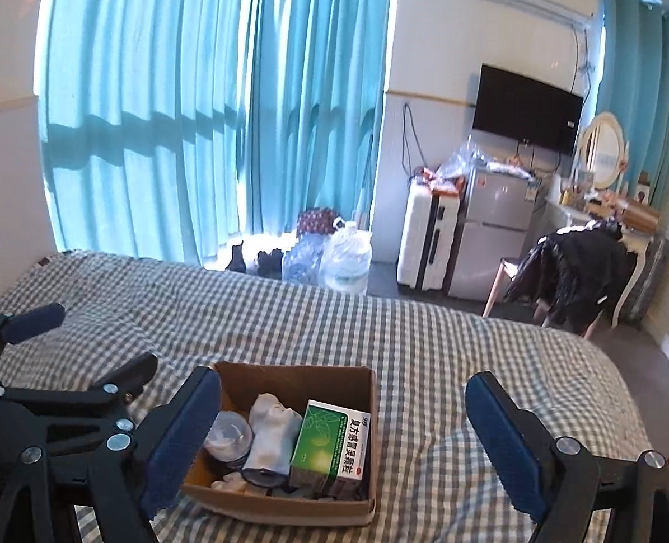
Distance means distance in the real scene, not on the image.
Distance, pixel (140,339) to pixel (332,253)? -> Straight line: 51.7 in.
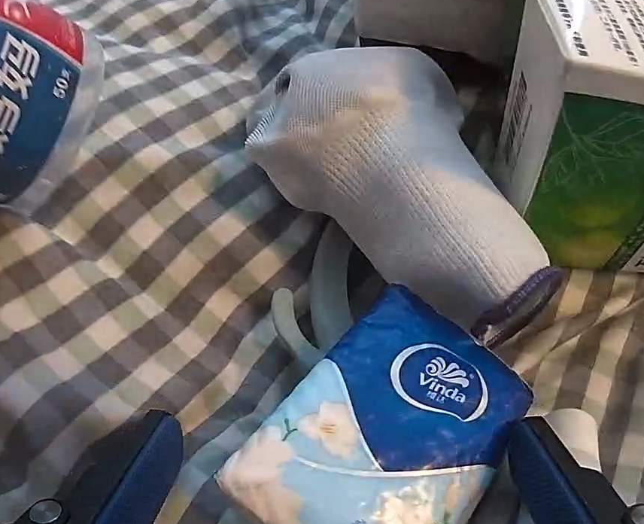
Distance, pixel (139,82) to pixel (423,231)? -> Straight line: 5.1 in.
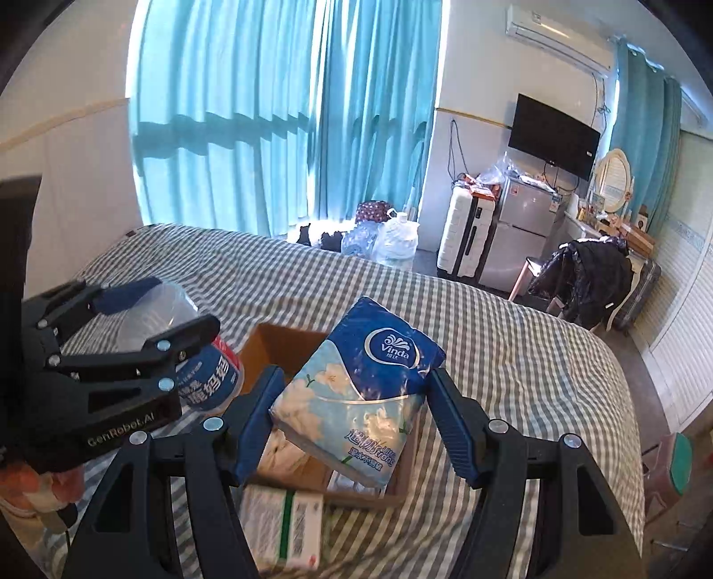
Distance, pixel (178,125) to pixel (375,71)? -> Straight line: 62.5 in.
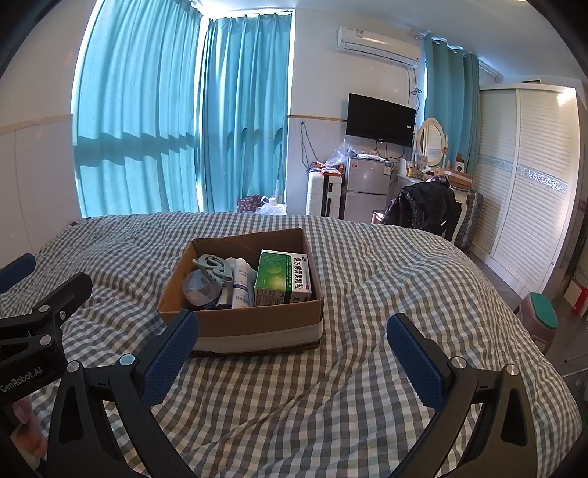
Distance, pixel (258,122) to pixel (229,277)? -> Straight line: 89.3 in.
